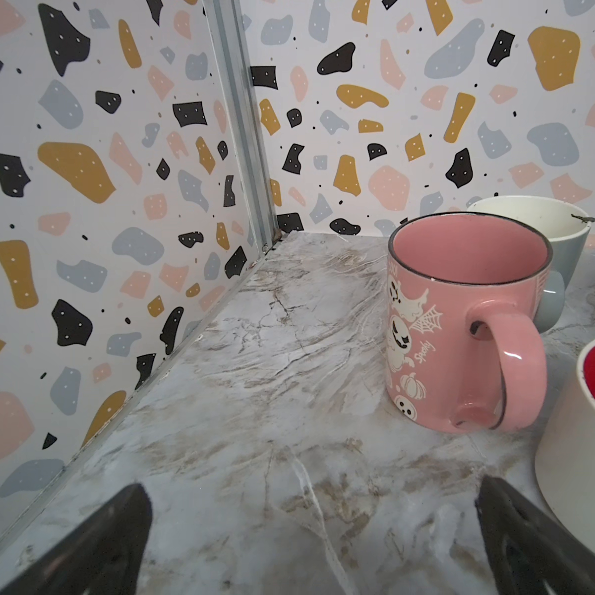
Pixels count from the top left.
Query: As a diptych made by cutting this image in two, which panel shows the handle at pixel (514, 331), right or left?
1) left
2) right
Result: 2
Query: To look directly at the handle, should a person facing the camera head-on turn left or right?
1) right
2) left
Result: 2
